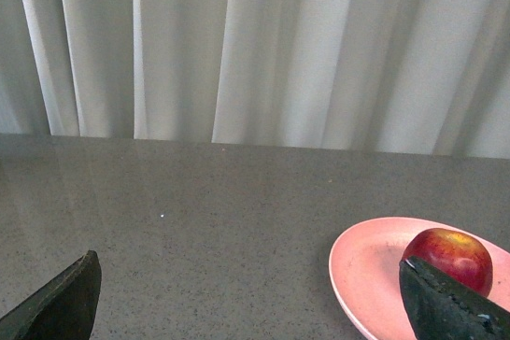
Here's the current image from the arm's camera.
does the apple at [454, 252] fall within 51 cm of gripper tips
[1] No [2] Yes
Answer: 2
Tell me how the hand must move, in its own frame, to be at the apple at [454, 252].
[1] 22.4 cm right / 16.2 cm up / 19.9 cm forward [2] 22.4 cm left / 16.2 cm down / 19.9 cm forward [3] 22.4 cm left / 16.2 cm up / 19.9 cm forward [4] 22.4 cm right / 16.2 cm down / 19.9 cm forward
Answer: 4
